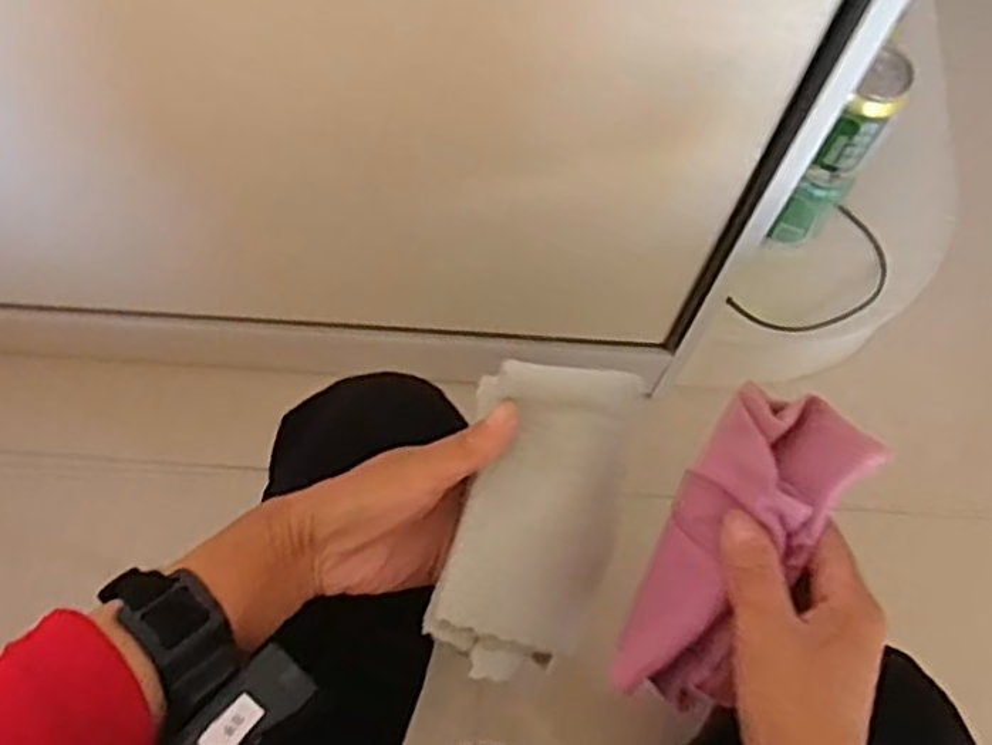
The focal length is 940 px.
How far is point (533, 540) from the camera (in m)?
0.440
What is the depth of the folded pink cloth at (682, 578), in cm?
41.5
